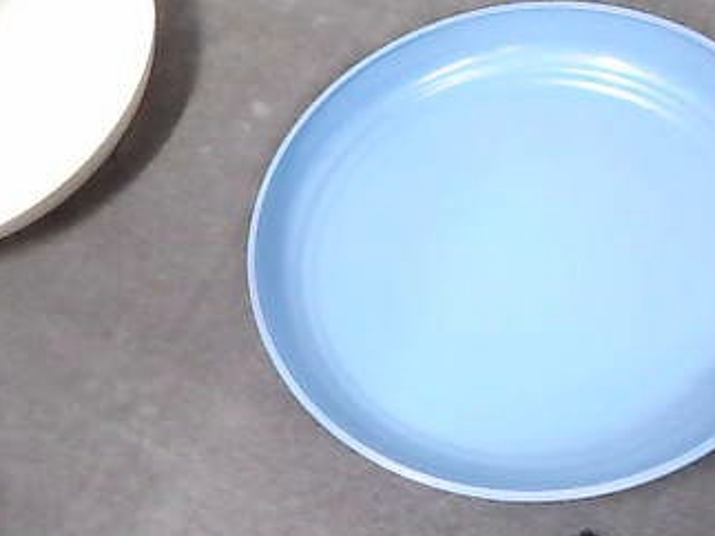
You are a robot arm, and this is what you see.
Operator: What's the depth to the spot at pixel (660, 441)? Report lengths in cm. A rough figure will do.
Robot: 33 centimeters
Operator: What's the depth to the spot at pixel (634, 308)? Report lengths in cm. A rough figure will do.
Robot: 36 centimeters
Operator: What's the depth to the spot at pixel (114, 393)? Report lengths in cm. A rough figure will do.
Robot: 39 centimeters
